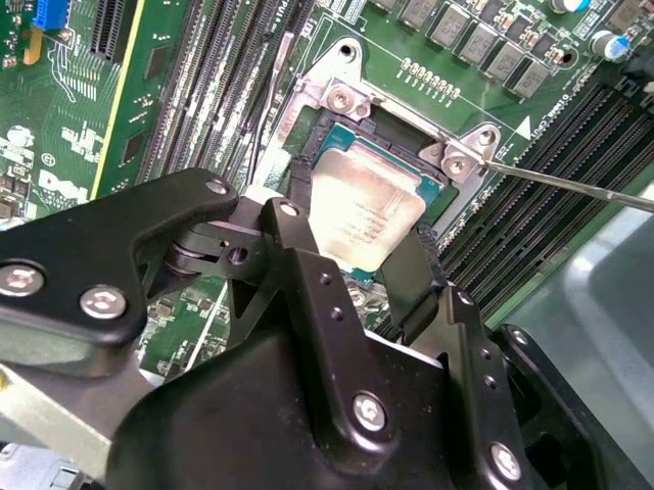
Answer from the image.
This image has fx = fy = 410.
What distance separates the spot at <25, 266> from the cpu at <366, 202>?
0.105 meters

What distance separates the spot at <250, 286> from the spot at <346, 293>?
0.038 meters

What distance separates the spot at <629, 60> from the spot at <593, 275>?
0.079 meters

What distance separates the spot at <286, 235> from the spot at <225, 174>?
0.065 meters

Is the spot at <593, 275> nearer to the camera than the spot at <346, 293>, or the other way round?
The spot at <346, 293>

